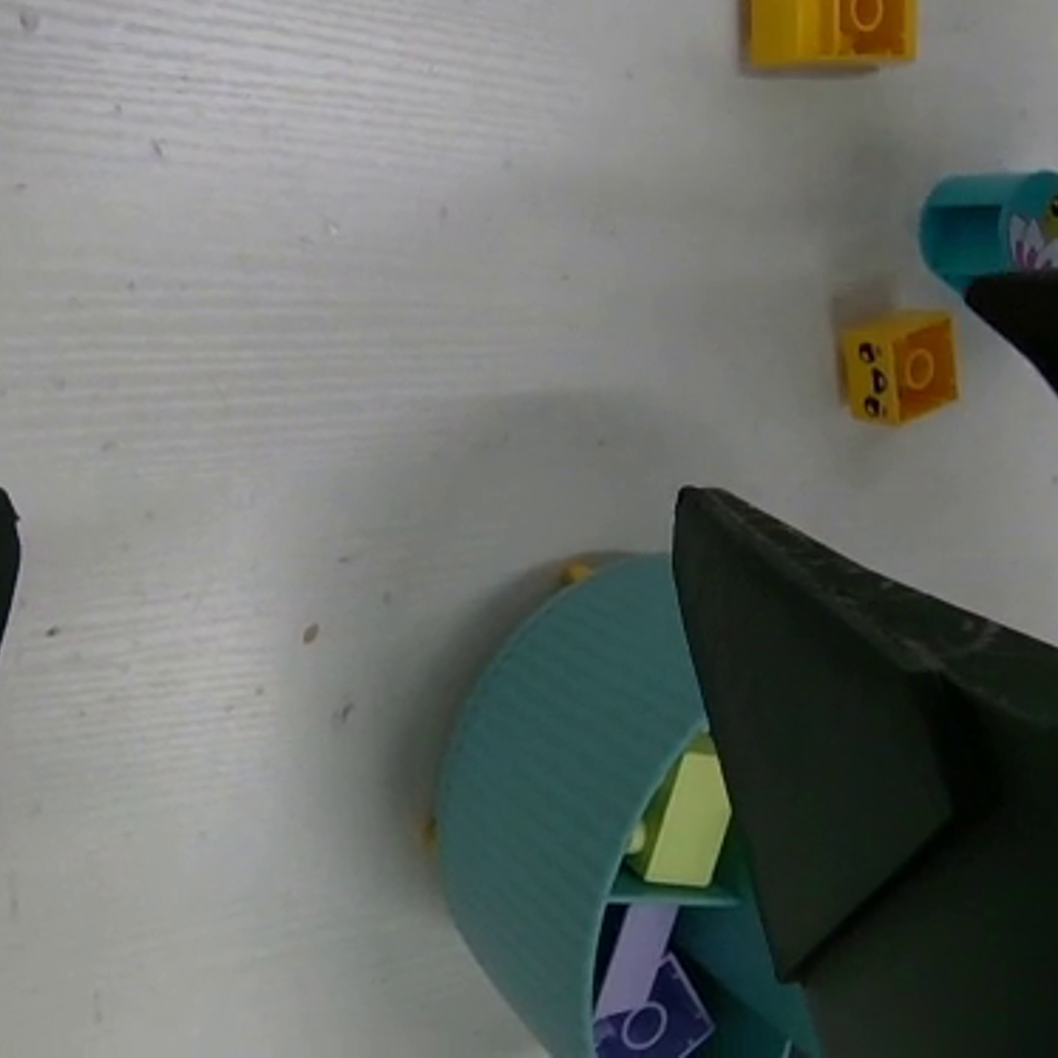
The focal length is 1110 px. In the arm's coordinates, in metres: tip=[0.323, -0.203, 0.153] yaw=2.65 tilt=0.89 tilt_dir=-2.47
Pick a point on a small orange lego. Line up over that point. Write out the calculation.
Small orange lego: pixel (897, 355)
Going straight down, the gripper lands at: (109, 412)
Offset right in the picture ≈ 0.259 m
Offset up in the picture ≈ 0.006 m
Picture right, in the arm's axes = (cos(yaw), sin(yaw)) = (cos(2.65), sin(2.65)) = (-0.882, 0.472)
Picture up, in the arm's axes = (-sin(yaw), cos(yaw)) = (-0.472, -0.882)
Move = offset right × picture right + offset up × picture up = 0.259 × (-0.882, 0.472) + 0.006 × (-0.472, -0.882) = (-0.231, 0.117) m
Target = tip + move = (0.323, -0.203) + (-0.231, 0.117) = (0.092, -0.086) m
Distance to move = √((-0.231)² + 0.117²) = 0.259 m
Lined up before moving (within 0.02 m)? 0.259 ≥ 0.02, so no
